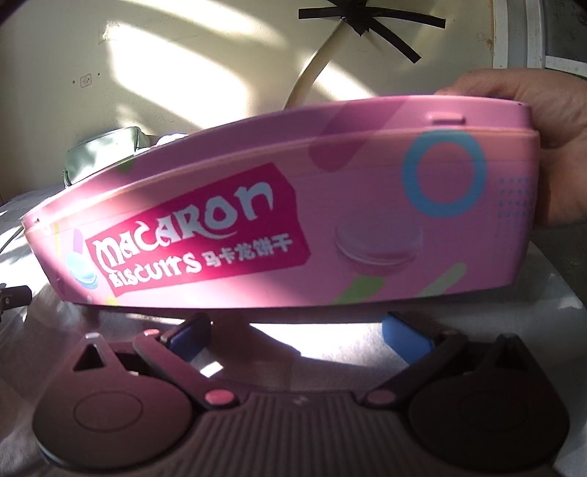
Need depth of the spot at (x=468, y=230) from the camera. Report lengths in millimeters.
Somewhere near 79 millimeters.
quick q: the spot at (x=354, y=465) farther from cam than the spot at (x=128, y=53)?
no
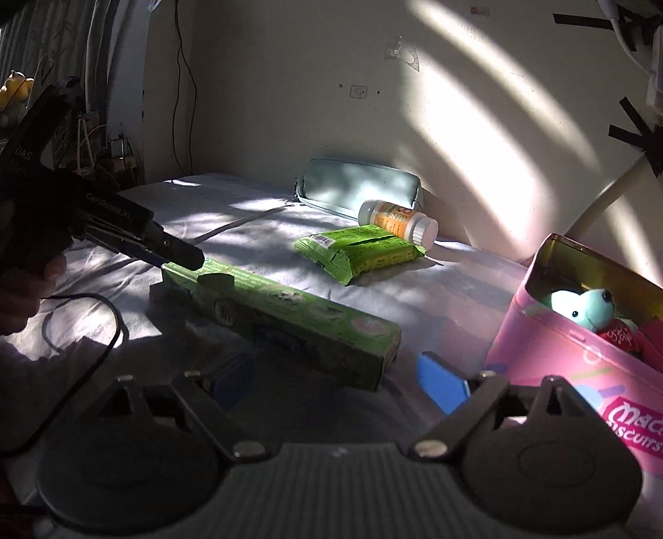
Need depth of the spot at (x=544, y=180) from the camera. Report lengths in millimeters.
Somewhere near 353 millimeters.
quick q: the spot at (x=398, y=225) farther from cam than the spot at (x=391, y=414)?
yes
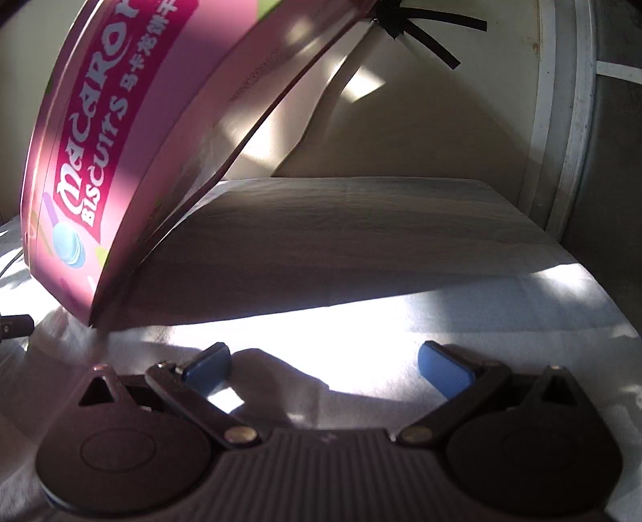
Need depth of the spot at (x=504, y=251) from the camera. Report lengths in millimeters.
Somewhere near 229 millimeters.
quick q: the spot at (x=273, y=321) farther from cam than the spot at (x=505, y=50)?
no
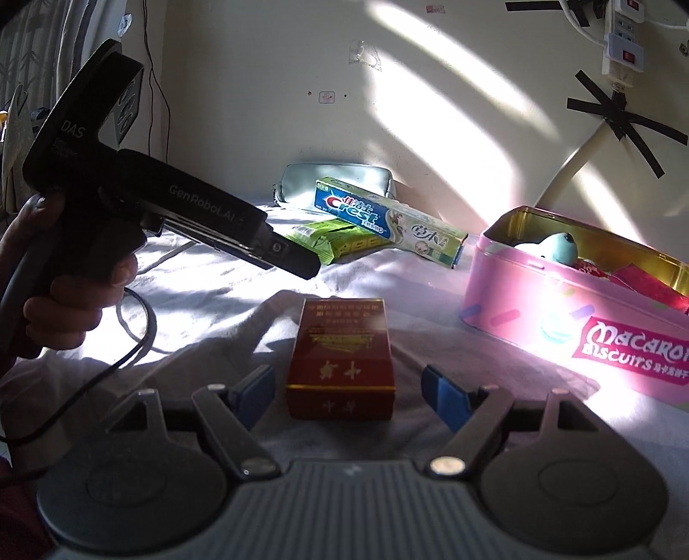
Need depth of the spot at (x=506, y=346) from the camera. Report lengths in millimeters.
Somewhere near 216 millimeters.
quick q: the spot at (x=523, y=507) farther from cam than the spot at (x=184, y=340)?
no
